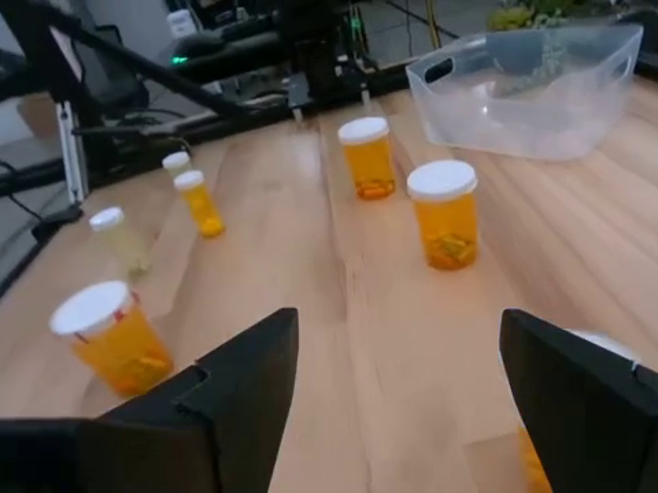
Where does the pale amber medicine bottle at pixel [443, 182] sit, left or right, with respect to the gripper? Return JSON.
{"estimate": "right"}
Left or right of the claw is the cap at pixel [84, 314]? Return JSON.
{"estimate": "left"}
